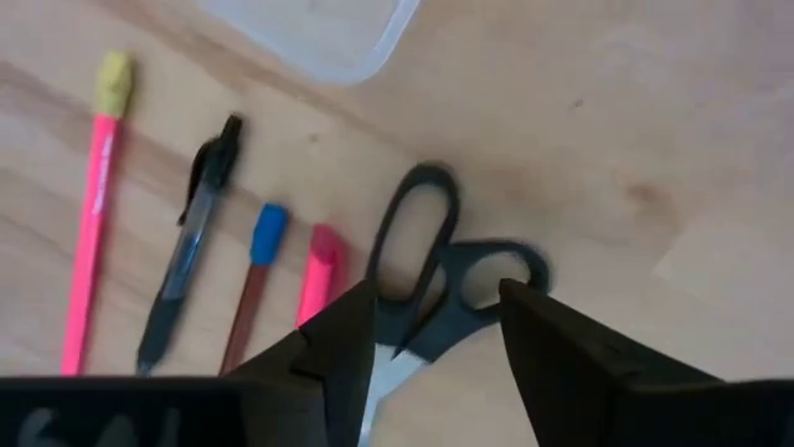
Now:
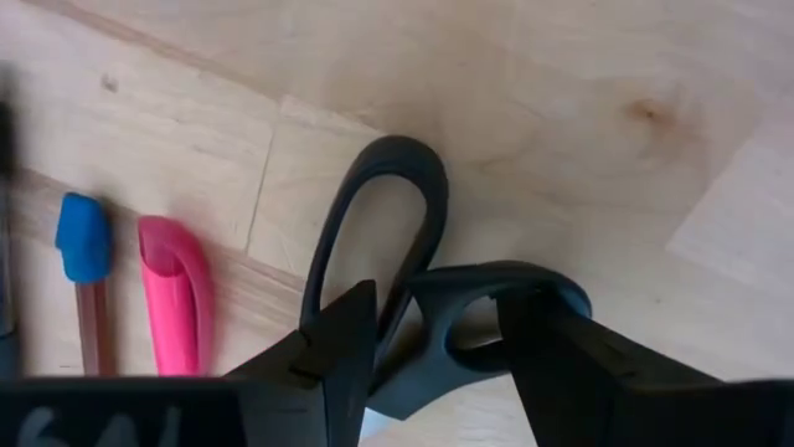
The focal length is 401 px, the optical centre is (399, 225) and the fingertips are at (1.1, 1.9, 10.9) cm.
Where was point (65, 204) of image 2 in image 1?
[264, 211]
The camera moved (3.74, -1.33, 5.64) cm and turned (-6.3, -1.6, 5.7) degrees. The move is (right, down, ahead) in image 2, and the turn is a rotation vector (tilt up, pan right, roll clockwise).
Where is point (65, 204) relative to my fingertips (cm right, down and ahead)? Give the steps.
Match in image 1: (264, 211)
Lens distortion: small
Corrected for the turn = (264, 211) rotated by (6.3, 1.6, -5.7) degrees = (272, 180)
Disparity in x = 272 − 65 = 207 px
Pixels from centre = 272 − 399 = -127 px
Depth = (focal length × move right − pixels from centre × move ahead) / disparity = (401 × 3.74 − (-127) × 5.64) / 207 = (1499.74 − (-716.28)) / 207 = 2216.02 / 207 = 10.7 cm
Right of the camera ≈ -9.1 cm
Down from the camera ≈ -0.6 cm
Offset = (right, down, depth) − fingertips = (-9.1, -0.6, 10.7) − (1.1, 1.9, 10.9) = (-10.2, -2.5, -0.2) cm
Between the fingers? no
